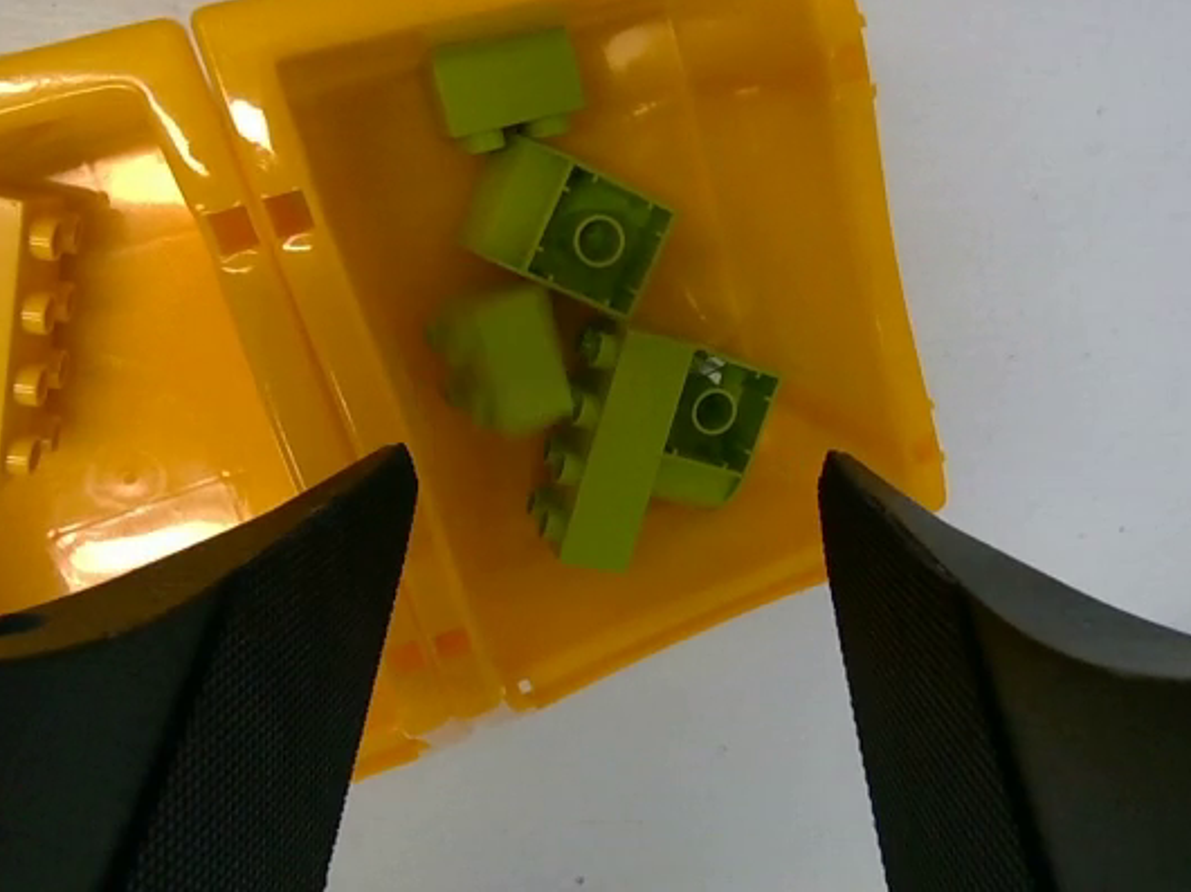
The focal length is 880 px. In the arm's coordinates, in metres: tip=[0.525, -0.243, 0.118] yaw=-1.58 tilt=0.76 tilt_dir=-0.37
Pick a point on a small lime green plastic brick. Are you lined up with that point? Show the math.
Small lime green plastic brick: at (520, 82)
Where the gripper would land if lowered vertically: (533, 380)
Error right in the picture ~ -0.004 m
Error up in the picture ~ 0.069 m
Picture right, in the arm's axes = (cos(yaw), sin(yaw)) = (cos(-1.58), sin(-1.58)) = (-0.009, -1.000)
Picture up, in the arm's axes = (-sin(yaw), cos(yaw)) = (1.000, -0.009)
Move = error right * picture right + error up * picture up = -0.004 * (-0.009, -1.000) + 0.069 * (1.000, -0.009) = (0.069, 0.003) m
Target = tip + move = (0.525, -0.243) + (0.069, 0.003) = (0.594, -0.240) m
Distance to move = sqrt(0.069**2 + 0.003**2) = 0.069 m
Lined up (within 0.02 m)? 0.069 >= 0.02, so no
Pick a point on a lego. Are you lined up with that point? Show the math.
Lego: at (499, 347)
Where the gripper would land if lowered vertically: (533, 380)
Error right in the picture ~ -0.008 m
Error up in the picture ~ 0.009 m
Picture right, in the arm's axes = (cos(yaw), sin(yaw)) = (cos(-1.58), sin(-1.58)) = (-0.009, -1.000)
Picture up, in the arm's axes = (-sin(yaw), cos(yaw)) = (1.000, -0.009)
Move = error right * picture right + error up * picture up = -0.008 * (-0.009, -1.000) + 0.009 * (1.000, -0.009) = (0.009, 0.008) m
Target = tip + move = (0.525, -0.243) + (0.009, 0.008) = (0.534, -0.235) m
Distance to move = sqrt(0.009**2 + 0.008**2) = 0.012 m
Lined up (within 0.02 m)? 0.012 < 0.02, so yes
